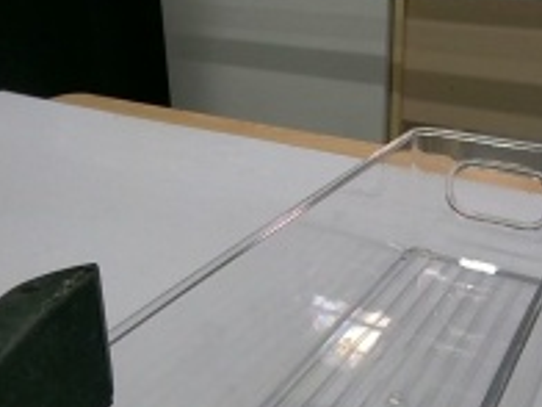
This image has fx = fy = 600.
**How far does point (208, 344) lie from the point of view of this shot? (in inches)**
8.0

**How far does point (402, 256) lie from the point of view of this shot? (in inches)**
13.1

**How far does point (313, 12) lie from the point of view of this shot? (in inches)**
62.8

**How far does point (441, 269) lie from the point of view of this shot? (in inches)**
12.6

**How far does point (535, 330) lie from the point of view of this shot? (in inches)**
6.5

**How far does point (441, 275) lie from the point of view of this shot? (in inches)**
12.3

